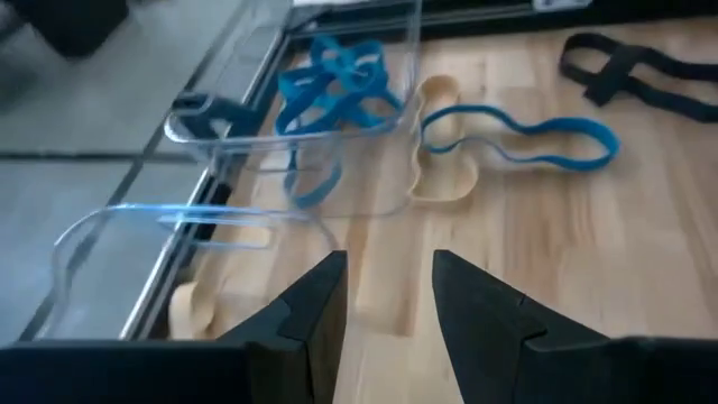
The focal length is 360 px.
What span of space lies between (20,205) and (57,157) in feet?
1.05

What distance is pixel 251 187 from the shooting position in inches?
13.39

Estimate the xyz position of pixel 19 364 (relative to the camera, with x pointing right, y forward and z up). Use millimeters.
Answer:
(-33, 35, -15)

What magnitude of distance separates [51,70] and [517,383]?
357.6 centimetres

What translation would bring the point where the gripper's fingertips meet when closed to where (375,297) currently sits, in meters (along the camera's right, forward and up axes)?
(0.000, 0.147, -0.046)

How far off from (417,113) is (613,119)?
0.16 m

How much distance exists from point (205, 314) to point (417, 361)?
15.4cm

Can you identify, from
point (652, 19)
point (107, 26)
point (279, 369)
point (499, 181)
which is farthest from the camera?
point (107, 26)

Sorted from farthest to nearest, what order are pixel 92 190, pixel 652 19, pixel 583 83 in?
1. pixel 92 190
2. pixel 652 19
3. pixel 583 83

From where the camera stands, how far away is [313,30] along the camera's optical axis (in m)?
0.44

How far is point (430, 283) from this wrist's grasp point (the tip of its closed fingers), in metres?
0.15

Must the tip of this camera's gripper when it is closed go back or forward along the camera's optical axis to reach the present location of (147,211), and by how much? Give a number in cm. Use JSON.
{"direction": "forward", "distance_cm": 10.1}

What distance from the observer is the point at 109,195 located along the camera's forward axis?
1721mm

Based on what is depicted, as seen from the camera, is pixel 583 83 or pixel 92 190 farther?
pixel 92 190

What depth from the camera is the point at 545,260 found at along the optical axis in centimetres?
24.5

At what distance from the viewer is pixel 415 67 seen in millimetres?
385

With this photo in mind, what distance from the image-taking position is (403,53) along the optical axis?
40.0cm

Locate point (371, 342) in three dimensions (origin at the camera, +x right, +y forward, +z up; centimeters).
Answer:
(0.7, 24.0, -9.1)

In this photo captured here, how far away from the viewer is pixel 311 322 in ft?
0.21

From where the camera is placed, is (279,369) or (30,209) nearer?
(279,369)

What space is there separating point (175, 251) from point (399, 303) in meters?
0.19

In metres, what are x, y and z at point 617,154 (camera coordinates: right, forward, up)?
(0.199, 0.279, 0.039)

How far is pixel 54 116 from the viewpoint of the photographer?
7.381 feet

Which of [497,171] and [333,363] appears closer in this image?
[333,363]

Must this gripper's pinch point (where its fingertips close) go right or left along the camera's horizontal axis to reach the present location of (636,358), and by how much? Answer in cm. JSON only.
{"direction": "right", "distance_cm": 1.9}

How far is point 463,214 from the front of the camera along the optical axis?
10.97 inches

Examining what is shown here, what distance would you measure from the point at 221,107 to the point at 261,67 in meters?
0.11
